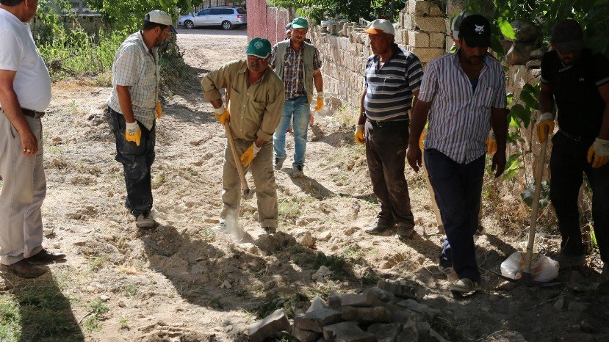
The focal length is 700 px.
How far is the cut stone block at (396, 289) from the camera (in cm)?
447.3
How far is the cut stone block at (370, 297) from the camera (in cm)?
395.5
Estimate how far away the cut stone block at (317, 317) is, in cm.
388.7
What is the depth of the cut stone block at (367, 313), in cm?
383.4
